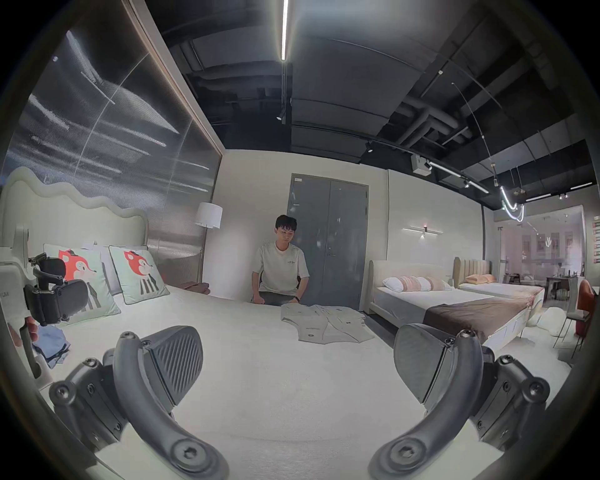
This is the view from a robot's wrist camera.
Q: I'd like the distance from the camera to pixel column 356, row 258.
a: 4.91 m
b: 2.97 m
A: b
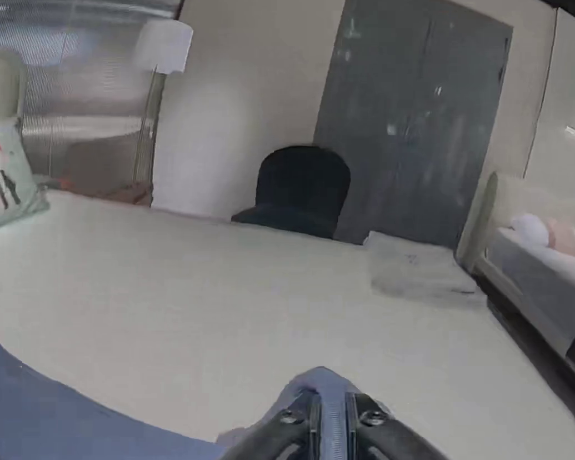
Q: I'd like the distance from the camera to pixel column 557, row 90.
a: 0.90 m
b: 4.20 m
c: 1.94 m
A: c
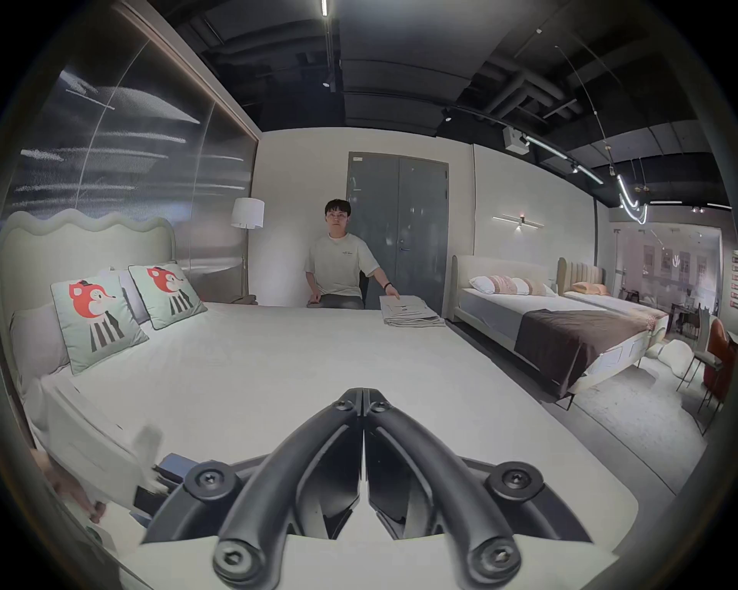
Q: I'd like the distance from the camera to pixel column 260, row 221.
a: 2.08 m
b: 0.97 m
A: a
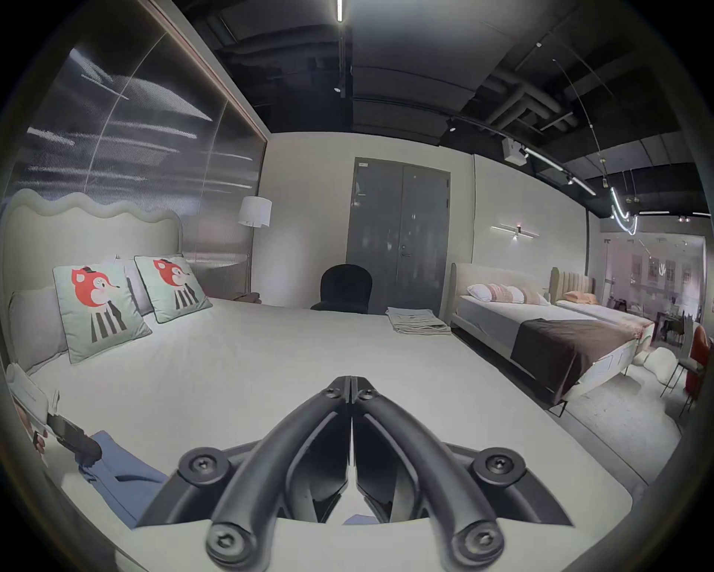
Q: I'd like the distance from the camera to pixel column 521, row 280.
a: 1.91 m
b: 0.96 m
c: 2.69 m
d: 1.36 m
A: c
